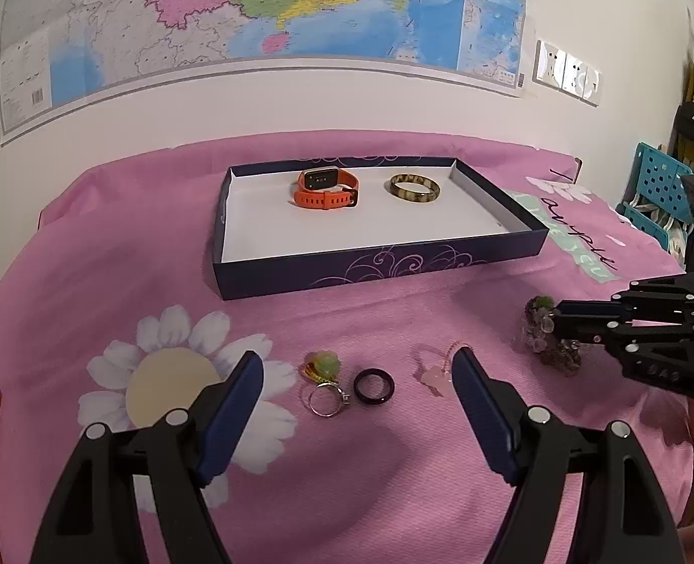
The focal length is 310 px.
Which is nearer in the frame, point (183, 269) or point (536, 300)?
point (536, 300)

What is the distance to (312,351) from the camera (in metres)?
0.181

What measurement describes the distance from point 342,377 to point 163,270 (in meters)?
0.172

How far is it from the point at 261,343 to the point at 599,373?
238mm

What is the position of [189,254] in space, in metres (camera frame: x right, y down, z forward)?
(-0.136, -0.023, 0.243)

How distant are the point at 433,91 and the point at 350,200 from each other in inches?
10.50

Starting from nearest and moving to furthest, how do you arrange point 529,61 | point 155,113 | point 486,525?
point 486,525, point 155,113, point 529,61

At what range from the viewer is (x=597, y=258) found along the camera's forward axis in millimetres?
280

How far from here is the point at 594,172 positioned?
593 mm

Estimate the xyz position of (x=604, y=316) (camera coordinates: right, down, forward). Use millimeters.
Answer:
(161, 24, 145)

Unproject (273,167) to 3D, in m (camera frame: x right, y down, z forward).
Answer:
(-0.086, -0.131, 0.334)

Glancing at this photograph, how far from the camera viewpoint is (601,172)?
1.975ft

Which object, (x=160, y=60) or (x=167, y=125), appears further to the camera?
(x=167, y=125)

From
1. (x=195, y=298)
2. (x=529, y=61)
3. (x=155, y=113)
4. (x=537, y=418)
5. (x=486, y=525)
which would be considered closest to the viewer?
(x=537, y=418)

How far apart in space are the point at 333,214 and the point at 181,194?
19.5 centimetres

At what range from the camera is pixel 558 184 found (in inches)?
18.17

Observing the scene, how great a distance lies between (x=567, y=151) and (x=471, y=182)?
1.384 ft

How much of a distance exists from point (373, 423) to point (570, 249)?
303 mm

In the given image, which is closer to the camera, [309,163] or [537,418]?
[537,418]

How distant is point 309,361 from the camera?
0.174m

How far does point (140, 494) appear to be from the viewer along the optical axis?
0.099 meters

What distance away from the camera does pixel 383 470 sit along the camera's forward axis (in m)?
0.127

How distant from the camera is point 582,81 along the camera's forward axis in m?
0.417
